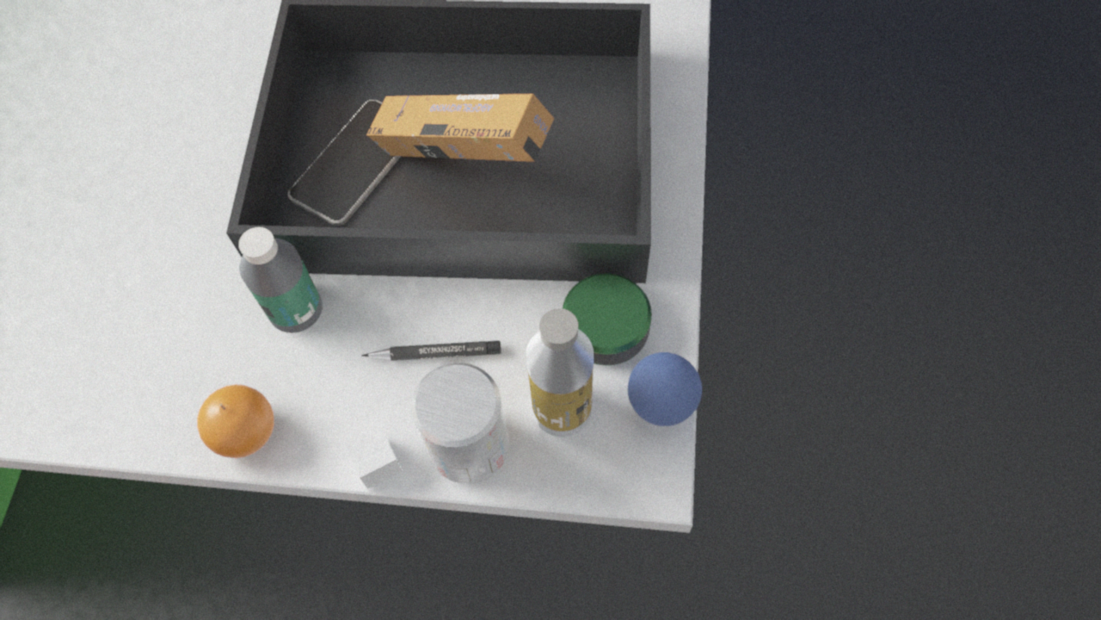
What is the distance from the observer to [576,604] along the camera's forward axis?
155.9 cm

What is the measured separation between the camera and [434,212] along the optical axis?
0.978m

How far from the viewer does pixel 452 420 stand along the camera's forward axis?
2.490 feet

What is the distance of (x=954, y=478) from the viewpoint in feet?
5.374

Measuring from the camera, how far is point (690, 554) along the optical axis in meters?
1.591

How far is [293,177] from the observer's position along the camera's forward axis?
100.2cm

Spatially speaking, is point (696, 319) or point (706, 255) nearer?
point (696, 319)

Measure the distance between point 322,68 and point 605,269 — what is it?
1.379ft

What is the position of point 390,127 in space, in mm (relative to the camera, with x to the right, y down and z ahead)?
(-162, -186, 957)

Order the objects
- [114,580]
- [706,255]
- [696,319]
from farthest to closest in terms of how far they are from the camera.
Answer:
[706,255], [114,580], [696,319]

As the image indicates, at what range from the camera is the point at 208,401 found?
2.724ft

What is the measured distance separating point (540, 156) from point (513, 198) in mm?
60

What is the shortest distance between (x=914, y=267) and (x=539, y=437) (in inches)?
47.95

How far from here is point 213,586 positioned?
1.587 m

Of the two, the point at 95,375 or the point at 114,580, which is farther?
the point at 114,580

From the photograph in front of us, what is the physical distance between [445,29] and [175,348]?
0.446 m

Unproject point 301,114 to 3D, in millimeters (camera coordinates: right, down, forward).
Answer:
(-276, -217, 1041)
